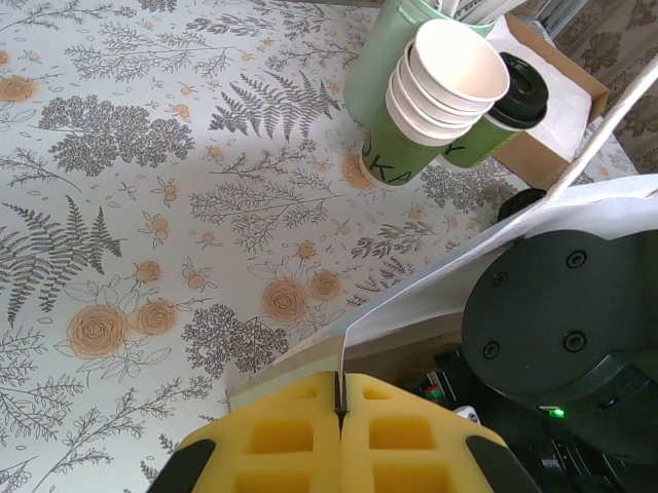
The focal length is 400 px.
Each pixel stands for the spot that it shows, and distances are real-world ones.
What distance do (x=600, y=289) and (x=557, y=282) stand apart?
1.2cm

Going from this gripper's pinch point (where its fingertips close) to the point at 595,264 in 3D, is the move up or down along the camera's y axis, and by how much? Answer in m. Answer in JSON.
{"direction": "up", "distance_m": 0.030}

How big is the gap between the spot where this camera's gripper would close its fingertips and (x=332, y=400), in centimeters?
1.7

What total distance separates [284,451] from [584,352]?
7.9 cm

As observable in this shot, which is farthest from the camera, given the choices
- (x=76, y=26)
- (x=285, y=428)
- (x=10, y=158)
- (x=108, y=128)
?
(x=76, y=26)

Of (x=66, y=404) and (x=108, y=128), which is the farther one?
(x=108, y=128)

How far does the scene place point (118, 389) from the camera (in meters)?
0.29

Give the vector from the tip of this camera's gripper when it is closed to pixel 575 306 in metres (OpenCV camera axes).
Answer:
(0.065, -0.018, 0.015)

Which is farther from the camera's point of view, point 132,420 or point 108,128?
point 108,128

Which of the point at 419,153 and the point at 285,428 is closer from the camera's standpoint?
the point at 285,428

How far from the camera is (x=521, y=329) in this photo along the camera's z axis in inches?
4.71

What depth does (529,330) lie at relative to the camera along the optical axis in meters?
0.12

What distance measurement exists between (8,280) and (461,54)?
0.40 m

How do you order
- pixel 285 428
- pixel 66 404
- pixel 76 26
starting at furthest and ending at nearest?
pixel 76 26 > pixel 66 404 > pixel 285 428

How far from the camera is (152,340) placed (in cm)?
31.2

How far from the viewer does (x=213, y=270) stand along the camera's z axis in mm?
349

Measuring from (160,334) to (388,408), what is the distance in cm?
28.5

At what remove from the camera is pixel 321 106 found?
1.535 feet

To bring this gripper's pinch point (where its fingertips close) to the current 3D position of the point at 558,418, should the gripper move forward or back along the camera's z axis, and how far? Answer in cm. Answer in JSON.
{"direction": "forward", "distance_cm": 2.2}

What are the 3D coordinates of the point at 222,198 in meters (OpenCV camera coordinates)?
(-0.104, -0.046, 0.380)

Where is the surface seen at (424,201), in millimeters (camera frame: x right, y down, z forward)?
(104, -52, 457)

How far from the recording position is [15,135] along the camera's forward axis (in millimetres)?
343

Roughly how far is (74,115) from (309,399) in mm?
402

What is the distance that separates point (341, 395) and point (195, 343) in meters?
0.27

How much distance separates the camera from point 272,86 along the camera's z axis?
1.501 feet

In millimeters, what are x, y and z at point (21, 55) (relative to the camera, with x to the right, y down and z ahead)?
(-294, -181, 375)

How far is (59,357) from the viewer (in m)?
0.29
